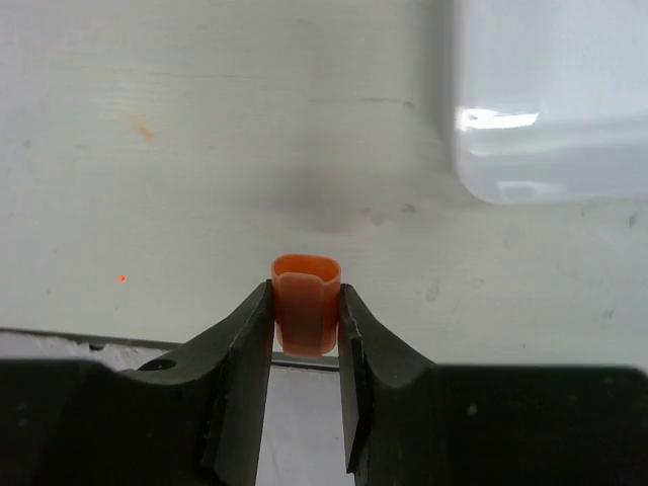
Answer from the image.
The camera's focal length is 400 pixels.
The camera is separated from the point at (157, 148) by 7.4 inches.
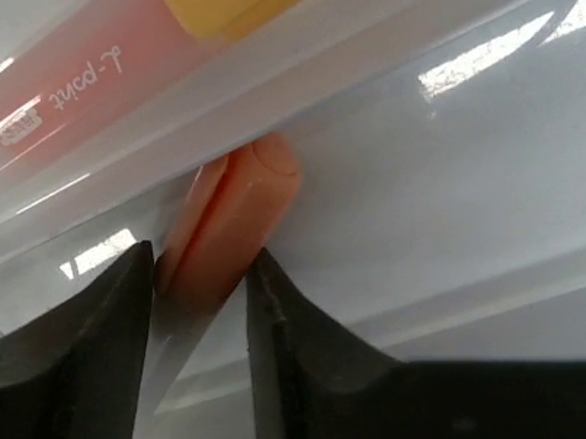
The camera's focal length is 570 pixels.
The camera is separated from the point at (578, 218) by 5.4 inches.
